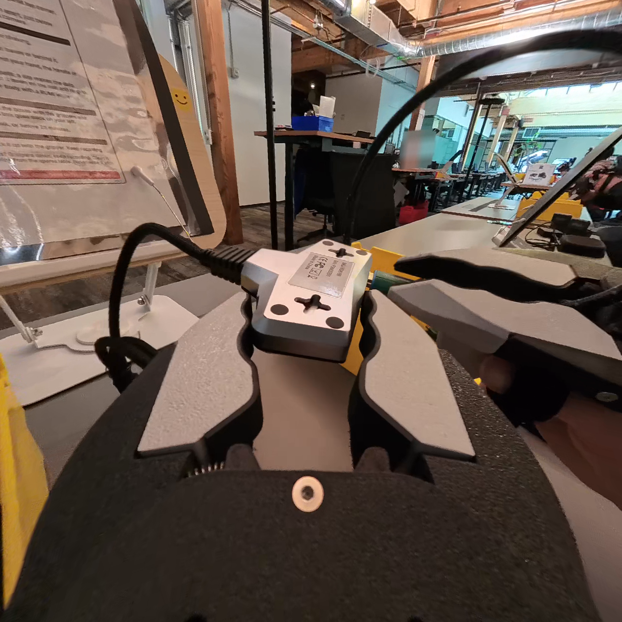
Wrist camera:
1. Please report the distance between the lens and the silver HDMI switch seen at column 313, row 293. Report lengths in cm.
About 11.5 centimeters.
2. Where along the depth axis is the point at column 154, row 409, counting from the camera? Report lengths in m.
About 0.068 meters.
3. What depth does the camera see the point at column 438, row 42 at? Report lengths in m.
About 4.556 meters.
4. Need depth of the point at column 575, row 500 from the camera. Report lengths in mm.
About 220 millimeters.
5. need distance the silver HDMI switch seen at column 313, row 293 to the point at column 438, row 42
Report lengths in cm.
About 682.5 centimeters.
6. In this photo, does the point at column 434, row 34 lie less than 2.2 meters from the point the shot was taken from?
No.
